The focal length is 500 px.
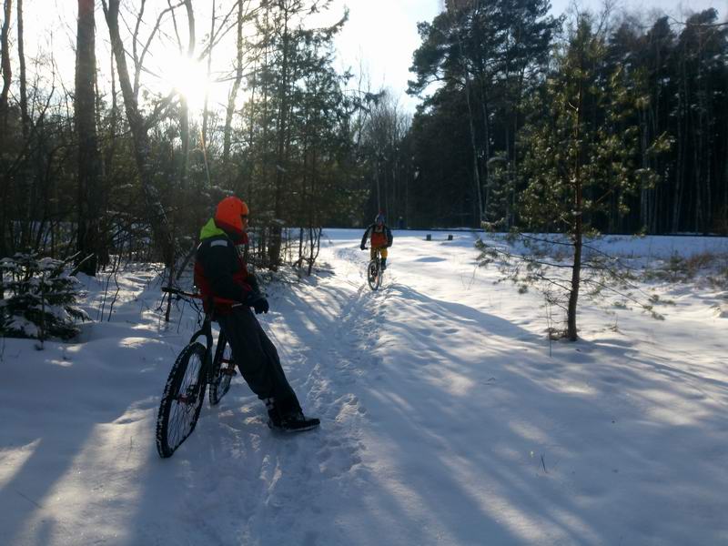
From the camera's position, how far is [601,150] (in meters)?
6.21

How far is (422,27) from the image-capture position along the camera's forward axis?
36438 mm

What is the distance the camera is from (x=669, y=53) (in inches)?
1417

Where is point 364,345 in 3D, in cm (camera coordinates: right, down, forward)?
(1, 108, 741)

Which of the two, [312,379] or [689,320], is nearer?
[312,379]

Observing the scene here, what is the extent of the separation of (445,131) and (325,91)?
32.5 metres

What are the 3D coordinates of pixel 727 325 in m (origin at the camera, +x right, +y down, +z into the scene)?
(5.72, 0.82, 7.83)

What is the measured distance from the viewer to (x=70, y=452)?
140 inches

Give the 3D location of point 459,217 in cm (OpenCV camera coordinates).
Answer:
(976, -575, 5106)

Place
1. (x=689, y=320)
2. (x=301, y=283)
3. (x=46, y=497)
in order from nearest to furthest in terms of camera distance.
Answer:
(x=46, y=497), (x=689, y=320), (x=301, y=283)

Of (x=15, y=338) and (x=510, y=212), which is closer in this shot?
(x=15, y=338)

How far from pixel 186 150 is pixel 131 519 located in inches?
319

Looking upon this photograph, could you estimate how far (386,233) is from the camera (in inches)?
520

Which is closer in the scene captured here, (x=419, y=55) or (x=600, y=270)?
(x=600, y=270)

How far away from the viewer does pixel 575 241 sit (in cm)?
654

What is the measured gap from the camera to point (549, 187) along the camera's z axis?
6.56 meters

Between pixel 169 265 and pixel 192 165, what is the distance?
2344 mm

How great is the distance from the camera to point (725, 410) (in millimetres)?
4285

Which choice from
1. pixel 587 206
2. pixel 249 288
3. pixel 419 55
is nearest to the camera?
pixel 249 288

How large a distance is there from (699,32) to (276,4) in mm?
9031

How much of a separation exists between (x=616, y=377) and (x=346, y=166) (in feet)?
42.1

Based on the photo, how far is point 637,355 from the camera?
601 centimetres

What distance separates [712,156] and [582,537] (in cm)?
4598
